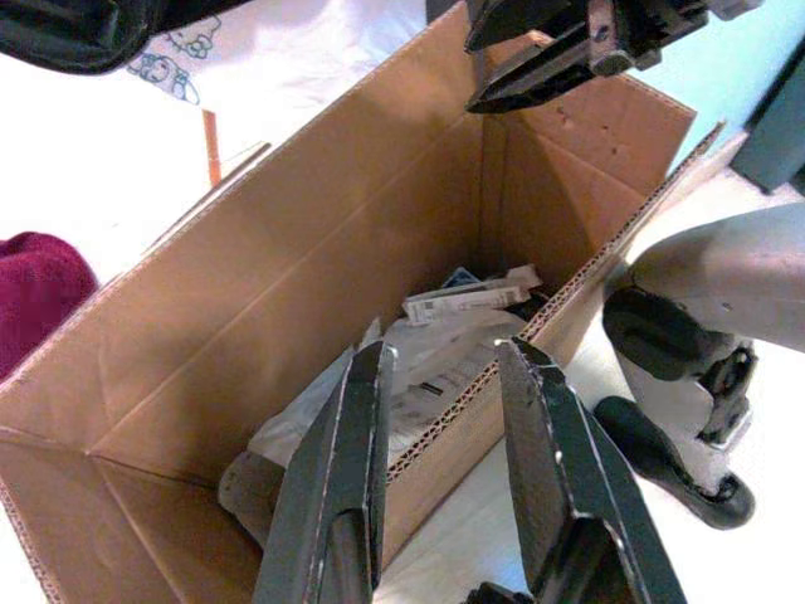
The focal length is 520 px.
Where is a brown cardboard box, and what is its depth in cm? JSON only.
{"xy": [400, 188], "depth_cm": 44.4}
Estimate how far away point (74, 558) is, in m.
0.252
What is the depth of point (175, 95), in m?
0.548
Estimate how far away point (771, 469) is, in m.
0.595
